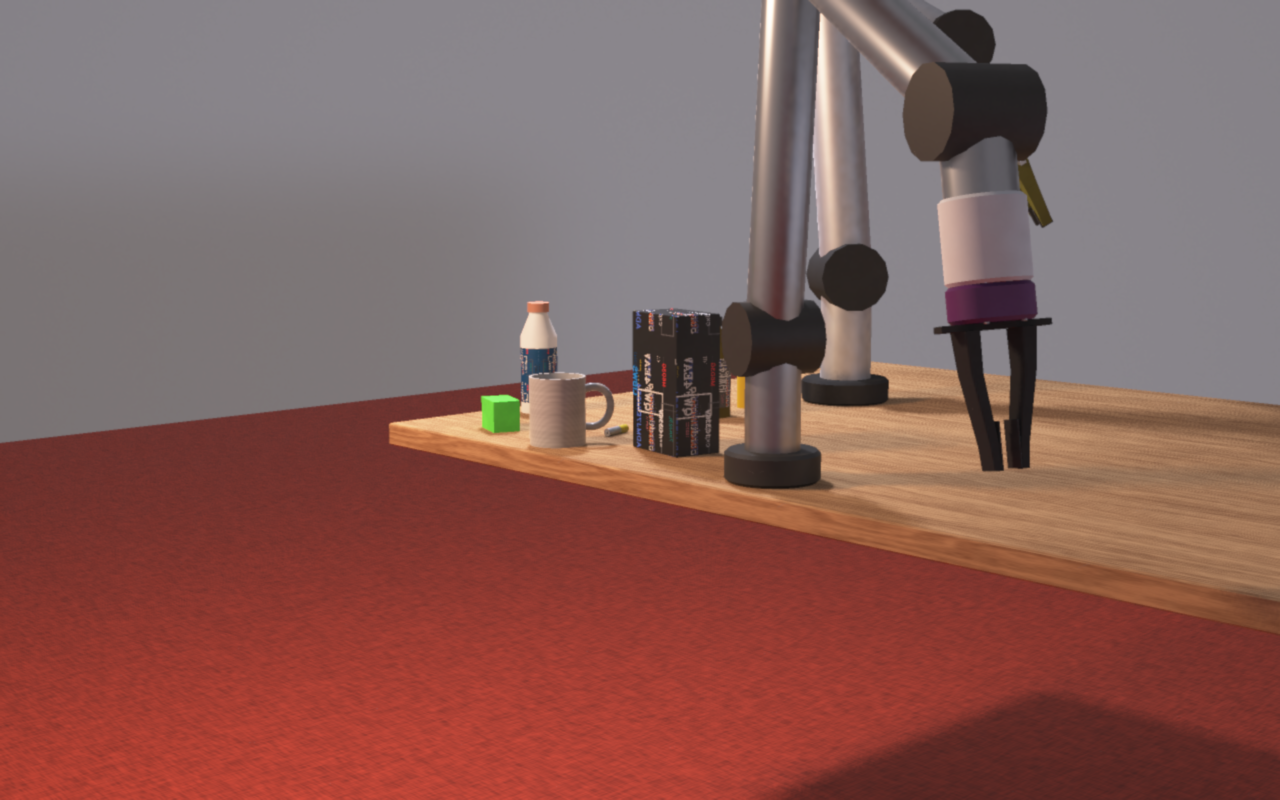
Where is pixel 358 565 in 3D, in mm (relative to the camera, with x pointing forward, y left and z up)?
(4211, 742, -436)

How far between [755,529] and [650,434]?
271.8 centimetres

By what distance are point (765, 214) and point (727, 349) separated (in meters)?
0.158

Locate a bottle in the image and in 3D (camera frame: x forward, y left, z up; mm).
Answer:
(537, 348), at (2230, 143, 72)

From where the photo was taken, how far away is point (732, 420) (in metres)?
2.178

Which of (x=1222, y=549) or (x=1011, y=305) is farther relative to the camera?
(x=1222, y=549)

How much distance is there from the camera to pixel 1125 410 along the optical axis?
2.254m

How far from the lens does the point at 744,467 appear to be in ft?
5.609

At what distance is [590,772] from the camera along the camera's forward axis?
2.750 meters

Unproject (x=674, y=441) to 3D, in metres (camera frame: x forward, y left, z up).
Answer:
(1.894, -0.041, -0.049)

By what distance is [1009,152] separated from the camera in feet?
4.264

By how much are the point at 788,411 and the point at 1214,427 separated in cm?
71.1

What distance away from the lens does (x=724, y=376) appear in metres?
2.191

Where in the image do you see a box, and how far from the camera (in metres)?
(676, 382), 1.881 metres

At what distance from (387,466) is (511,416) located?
11.895 feet

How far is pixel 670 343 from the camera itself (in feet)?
6.183

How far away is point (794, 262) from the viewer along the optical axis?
1.685 m

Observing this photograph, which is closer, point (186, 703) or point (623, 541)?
point (186, 703)

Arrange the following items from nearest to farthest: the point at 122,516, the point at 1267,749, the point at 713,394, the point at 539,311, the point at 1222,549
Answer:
the point at 1222,549 → the point at 713,394 → the point at 539,311 → the point at 1267,749 → the point at 122,516
